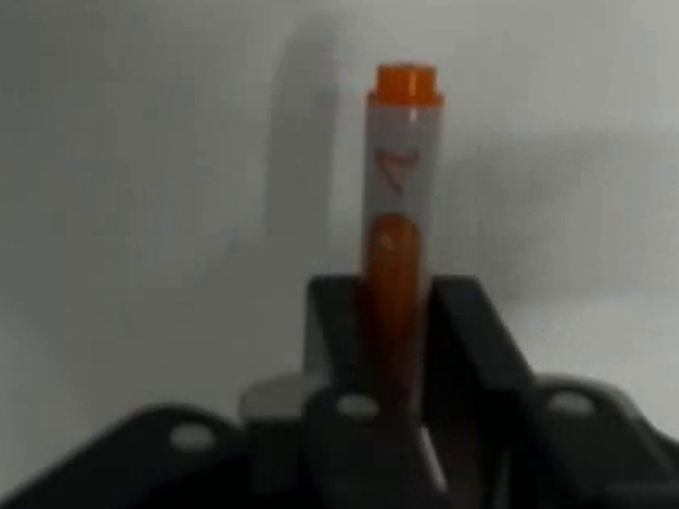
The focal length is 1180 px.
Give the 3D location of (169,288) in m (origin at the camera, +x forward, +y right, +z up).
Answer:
(0.214, -0.031, -0.006)

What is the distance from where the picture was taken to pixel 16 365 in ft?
0.700

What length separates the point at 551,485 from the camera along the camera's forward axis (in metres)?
0.120

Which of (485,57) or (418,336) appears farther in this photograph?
(485,57)

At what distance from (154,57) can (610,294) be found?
0.098 m

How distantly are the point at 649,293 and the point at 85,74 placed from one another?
0.114 metres

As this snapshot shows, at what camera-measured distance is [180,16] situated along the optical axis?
199 millimetres

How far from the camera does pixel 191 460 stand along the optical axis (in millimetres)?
116

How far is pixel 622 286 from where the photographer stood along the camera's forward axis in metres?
0.233

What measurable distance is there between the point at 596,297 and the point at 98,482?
0.462 feet

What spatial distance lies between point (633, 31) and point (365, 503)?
0.447ft

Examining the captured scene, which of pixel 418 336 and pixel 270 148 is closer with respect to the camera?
pixel 418 336

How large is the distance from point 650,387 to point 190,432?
0.470 ft

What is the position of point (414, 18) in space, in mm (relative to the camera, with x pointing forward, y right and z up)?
(207, 13, 41)

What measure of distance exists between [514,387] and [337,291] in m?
0.033

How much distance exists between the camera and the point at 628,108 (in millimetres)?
221

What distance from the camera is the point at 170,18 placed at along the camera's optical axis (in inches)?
7.80

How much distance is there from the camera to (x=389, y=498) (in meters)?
0.106

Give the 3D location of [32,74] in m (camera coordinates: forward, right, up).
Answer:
(0.197, -0.053, 0.031)

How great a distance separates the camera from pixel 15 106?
0.649ft
